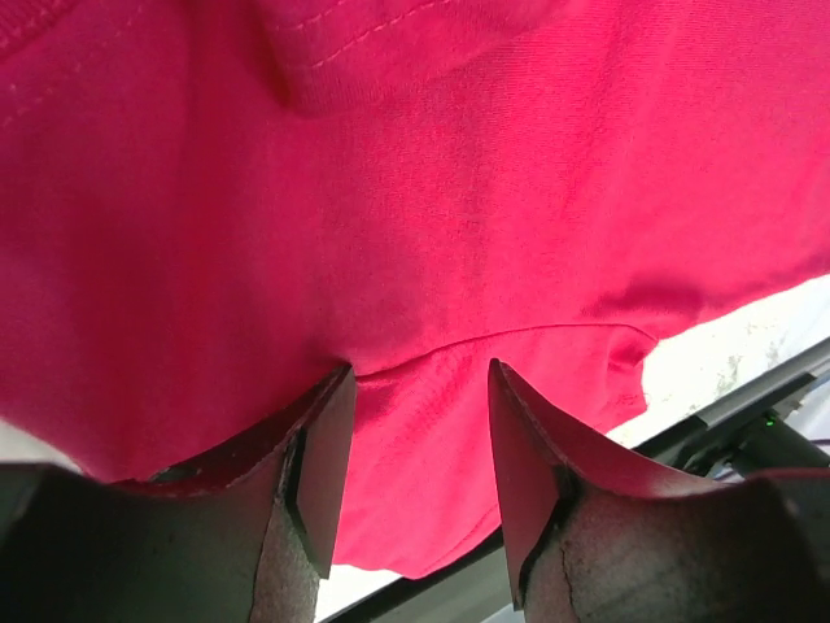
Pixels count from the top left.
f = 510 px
### lateral delta fingertips to the red cloth at 261,194
3.1 centimetres to the left.

